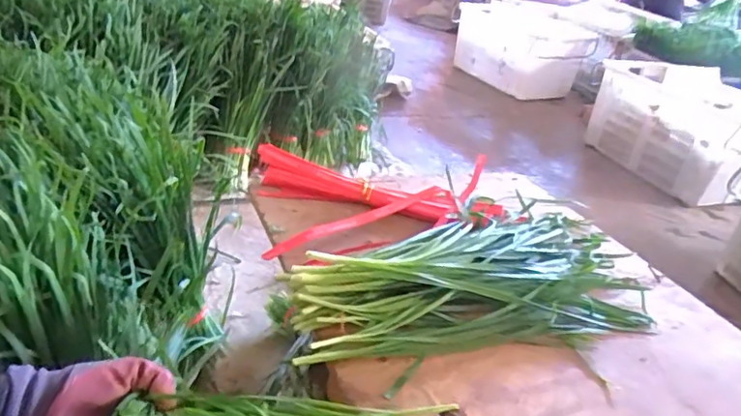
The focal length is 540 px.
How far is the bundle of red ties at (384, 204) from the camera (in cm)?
76.3
